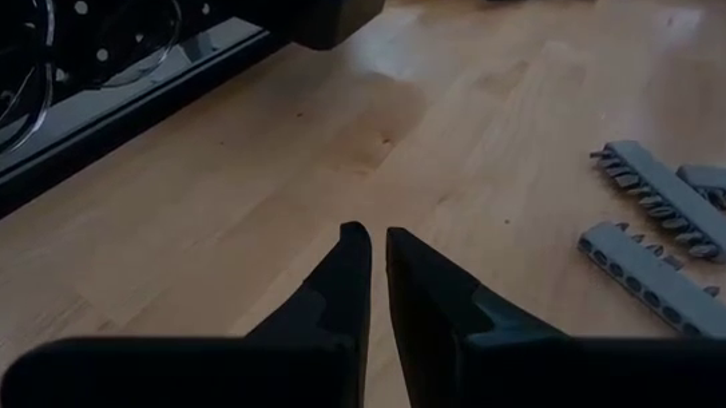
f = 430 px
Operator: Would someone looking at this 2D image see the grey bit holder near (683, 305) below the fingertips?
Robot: Yes.
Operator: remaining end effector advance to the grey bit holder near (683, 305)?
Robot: About 0.048 meters.
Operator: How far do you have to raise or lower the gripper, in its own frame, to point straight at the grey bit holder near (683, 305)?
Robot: 0.054 meters down.
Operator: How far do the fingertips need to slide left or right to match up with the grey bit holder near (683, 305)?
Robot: 0.131 meters right.
